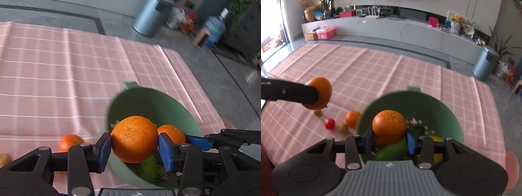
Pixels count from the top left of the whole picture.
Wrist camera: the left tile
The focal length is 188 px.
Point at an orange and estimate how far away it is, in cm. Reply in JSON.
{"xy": [134, 142], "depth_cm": 13.4}
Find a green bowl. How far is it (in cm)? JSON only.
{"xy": [154, 105], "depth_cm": 37.8}
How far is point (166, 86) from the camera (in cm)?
53.7
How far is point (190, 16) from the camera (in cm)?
220.2
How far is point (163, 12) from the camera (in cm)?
149.6
